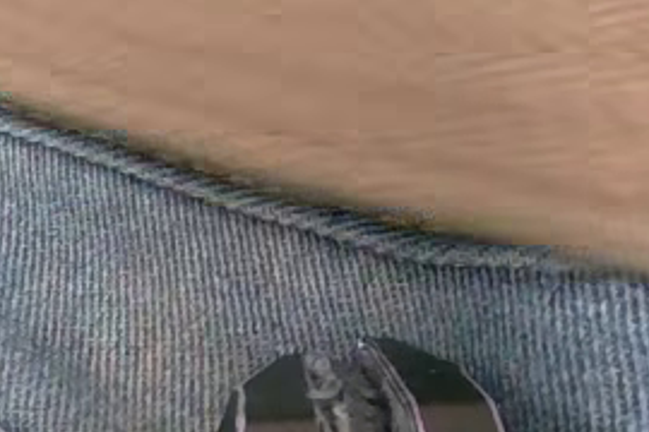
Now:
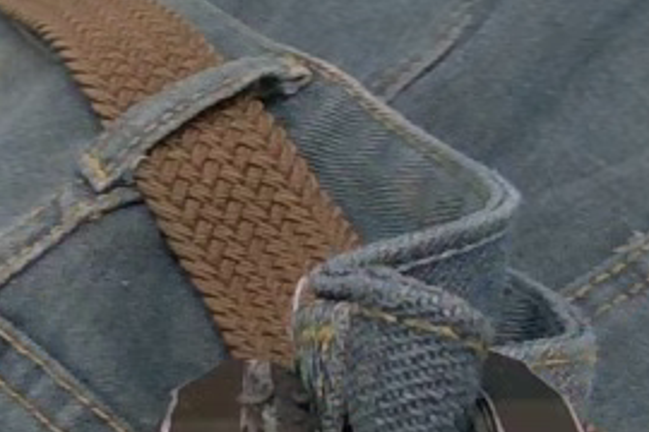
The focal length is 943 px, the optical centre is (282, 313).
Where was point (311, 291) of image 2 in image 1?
moved
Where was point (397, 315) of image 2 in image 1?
moved
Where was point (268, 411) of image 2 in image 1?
on the gripper
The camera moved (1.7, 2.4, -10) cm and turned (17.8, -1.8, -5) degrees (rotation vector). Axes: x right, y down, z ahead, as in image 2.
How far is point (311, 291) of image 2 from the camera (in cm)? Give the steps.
Match in image 1: it moved, so can't triangulate
Depth by eye ≈ 8.0 cm
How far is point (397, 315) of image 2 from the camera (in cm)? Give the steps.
Match in image 1: it moved, so can't triangulate
Depth by eye ≈ 7.6 cm
